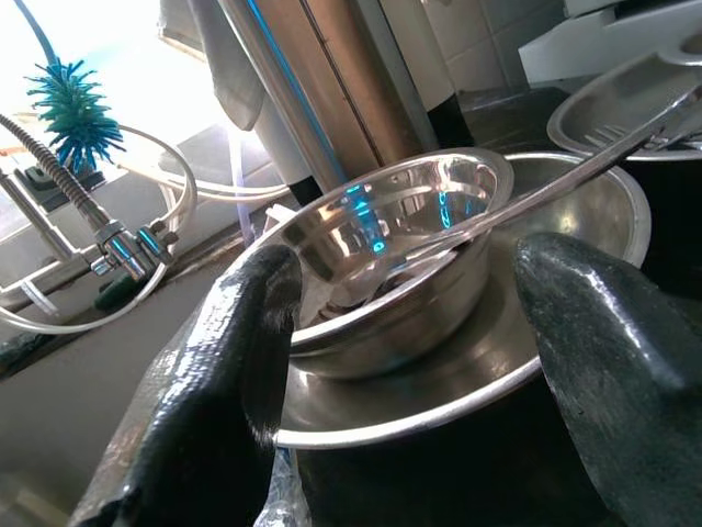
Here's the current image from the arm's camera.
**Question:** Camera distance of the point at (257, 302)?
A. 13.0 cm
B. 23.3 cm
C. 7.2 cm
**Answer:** C. 7.2 cm

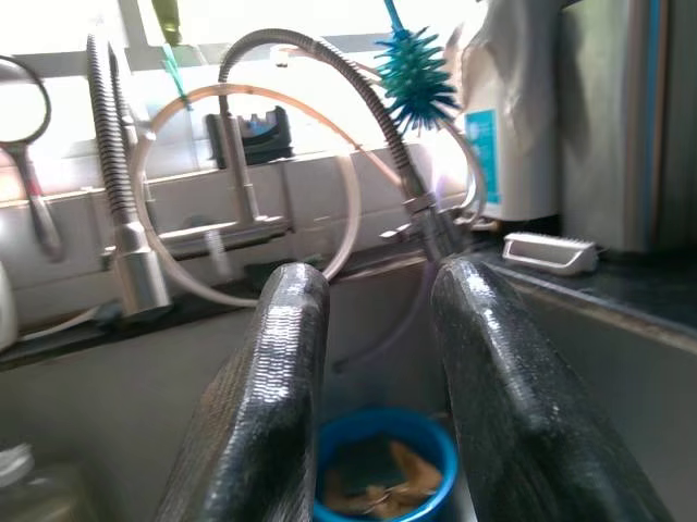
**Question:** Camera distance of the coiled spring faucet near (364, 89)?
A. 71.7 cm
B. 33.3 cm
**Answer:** B. 33.3 cm

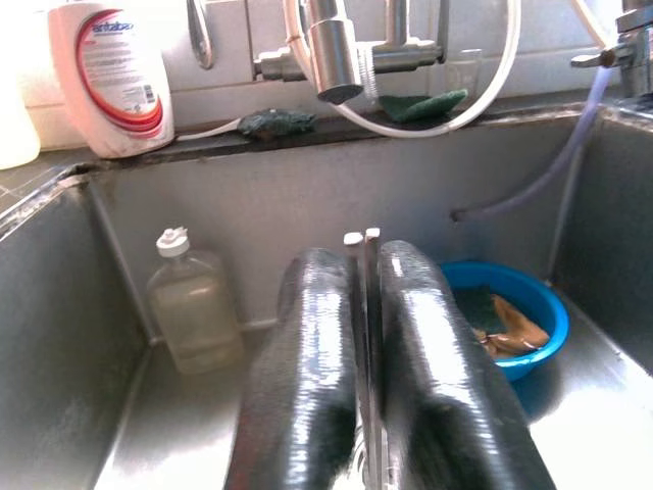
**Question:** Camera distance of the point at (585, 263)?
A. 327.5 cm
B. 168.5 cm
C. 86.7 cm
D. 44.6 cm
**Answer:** D. 44.6 cm

